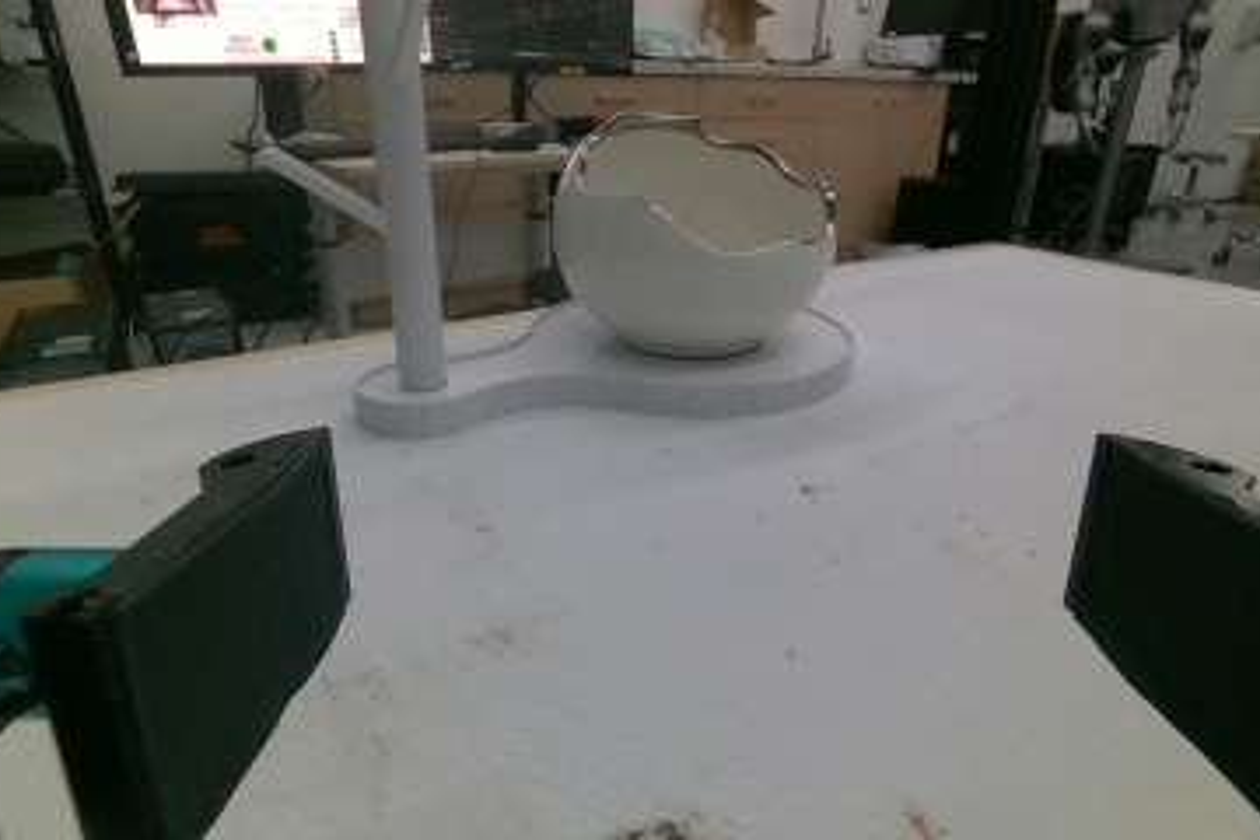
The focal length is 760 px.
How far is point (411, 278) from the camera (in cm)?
30.8
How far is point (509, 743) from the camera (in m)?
0.17
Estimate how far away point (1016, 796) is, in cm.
15.8
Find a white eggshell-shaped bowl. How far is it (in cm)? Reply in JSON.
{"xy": [670, 239], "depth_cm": 31.5}
